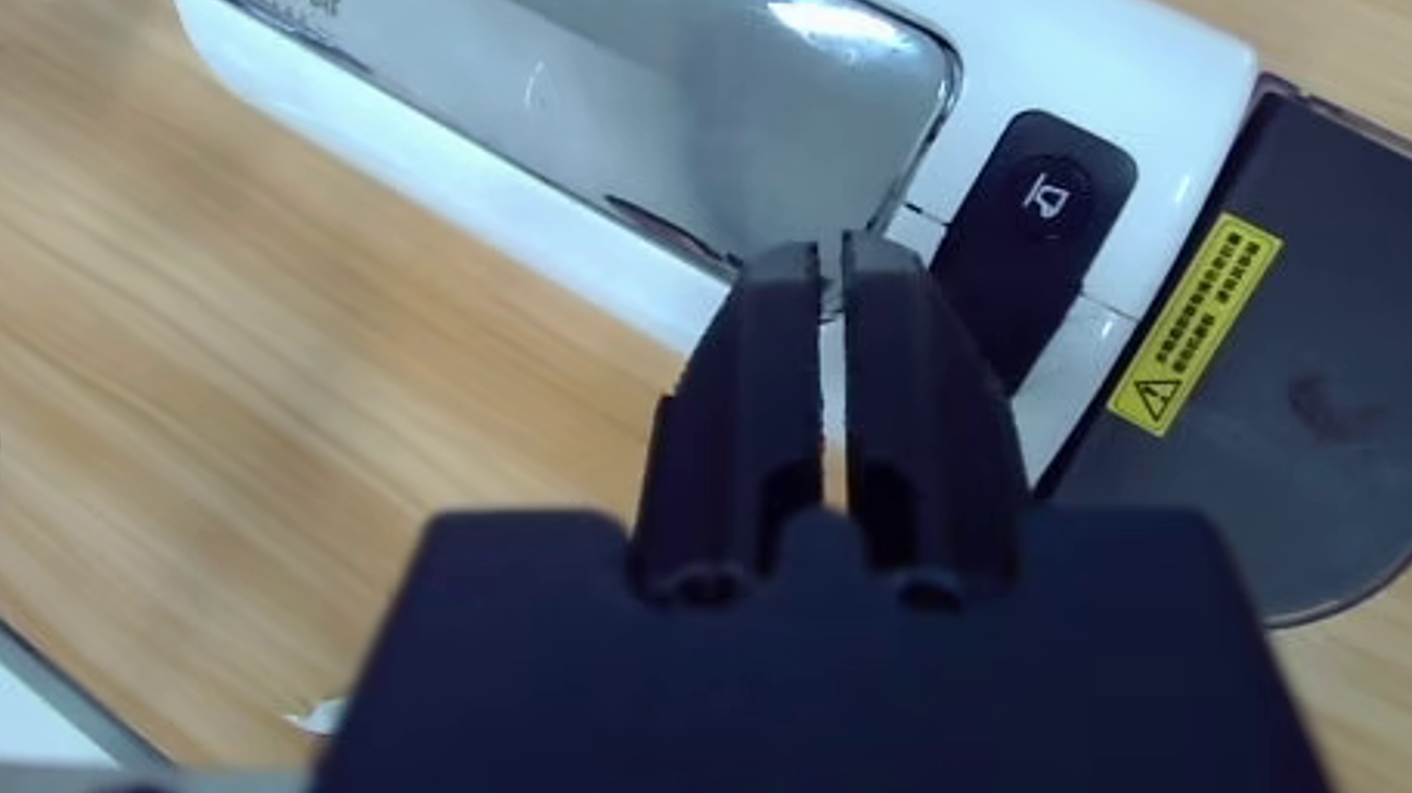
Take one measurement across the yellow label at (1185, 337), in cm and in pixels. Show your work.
Real size ≈ 4.5 cm
Opposite edges: (1135, 423), (1252, 226)
Size in pixels = sqrt((1252 - 1135)^2 + (423 - 226)^2) = 229 px
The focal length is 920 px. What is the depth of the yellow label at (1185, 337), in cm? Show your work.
Depth = focal length * real size / size in pixels = 920 * 4.5 / 229 = 18.1 cm
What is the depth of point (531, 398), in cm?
40.7
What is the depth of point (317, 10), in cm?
16.6
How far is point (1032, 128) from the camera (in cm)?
13.7
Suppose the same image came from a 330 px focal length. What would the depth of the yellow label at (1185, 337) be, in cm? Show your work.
Depth = focal length * real size / size in pixels = 330 * 4.5 / 229 = 6.5 cm
